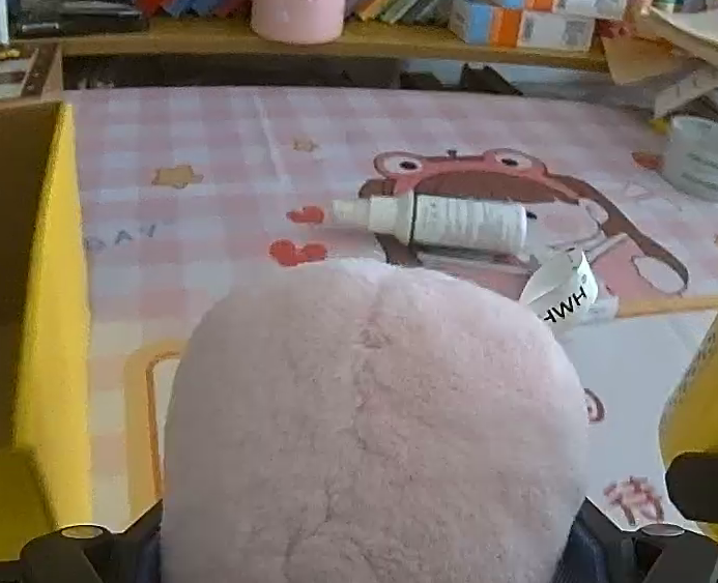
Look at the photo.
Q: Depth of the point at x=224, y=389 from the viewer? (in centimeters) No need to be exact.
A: 11 centimeters.
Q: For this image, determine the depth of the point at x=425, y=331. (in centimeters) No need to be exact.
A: 11 centimeters.
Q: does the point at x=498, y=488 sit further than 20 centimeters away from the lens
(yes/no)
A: No.
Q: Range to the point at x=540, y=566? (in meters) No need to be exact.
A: 0.10 meters.
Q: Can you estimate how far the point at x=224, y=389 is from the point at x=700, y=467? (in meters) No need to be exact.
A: 0.13 meters.
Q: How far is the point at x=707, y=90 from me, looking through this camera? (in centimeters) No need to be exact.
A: 65 centimeters.
